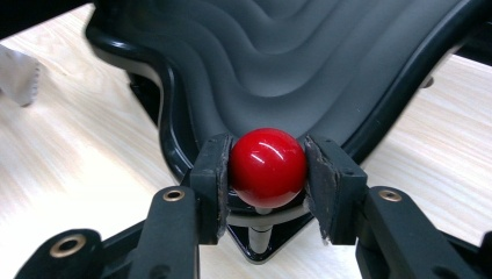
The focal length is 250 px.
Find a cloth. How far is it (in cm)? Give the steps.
Position in the image: (19, 65)
Endpoints: (19, 52), (19, 104)
Apparent size = 104 - 52 = 52 px
True size ≈ 6.8 cm
Distance = focal length × true size / apparent size = 250 × 6.8 / 52 = 32.7 cm
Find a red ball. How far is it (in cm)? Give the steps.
Position in the image: (267, 159)
Endpoints: (268, 128), (268, 207)
Apparent size = 207 - 128 = 79 px
True size ≈ 3.1 cm
Distance = focal length × true size / apparent size = 250 × 3.1 / 79 = 9.8 cm
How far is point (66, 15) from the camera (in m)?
0.45
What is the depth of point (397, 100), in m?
0.13
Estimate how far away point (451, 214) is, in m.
0.23
